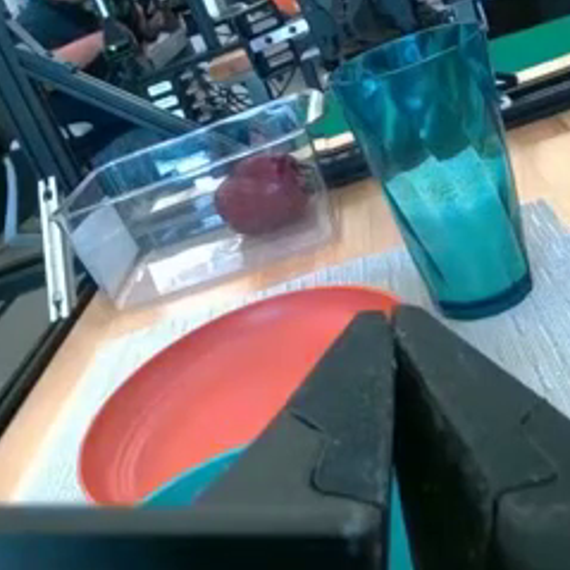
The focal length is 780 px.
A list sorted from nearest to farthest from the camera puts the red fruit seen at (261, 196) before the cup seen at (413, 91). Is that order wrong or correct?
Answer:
wrong
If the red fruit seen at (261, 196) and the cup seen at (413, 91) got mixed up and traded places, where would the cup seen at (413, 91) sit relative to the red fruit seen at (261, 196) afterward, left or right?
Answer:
left
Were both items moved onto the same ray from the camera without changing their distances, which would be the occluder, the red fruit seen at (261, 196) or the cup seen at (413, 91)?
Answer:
the cup
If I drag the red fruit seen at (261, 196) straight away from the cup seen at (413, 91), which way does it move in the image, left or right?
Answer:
left
